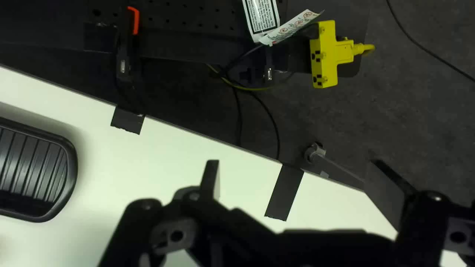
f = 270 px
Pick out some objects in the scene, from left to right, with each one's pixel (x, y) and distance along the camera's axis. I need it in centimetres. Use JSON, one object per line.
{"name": "black ribbed tray", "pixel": [38, 168], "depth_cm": 46.0}
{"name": "black orange clamp", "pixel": [128, 25], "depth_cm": 41.5}
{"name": "yellow power splitter", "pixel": [327, 52], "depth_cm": 45.7}

